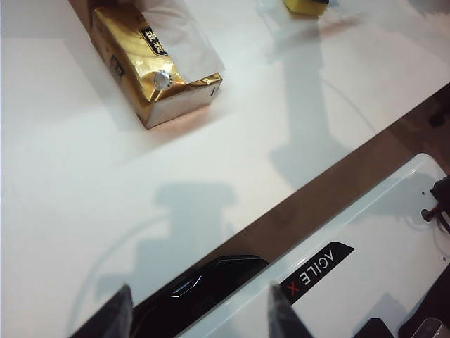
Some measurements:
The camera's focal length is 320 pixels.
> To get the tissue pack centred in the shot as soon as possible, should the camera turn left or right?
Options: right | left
left
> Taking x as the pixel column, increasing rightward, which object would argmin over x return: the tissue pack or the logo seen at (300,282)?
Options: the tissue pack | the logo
the tissue pack
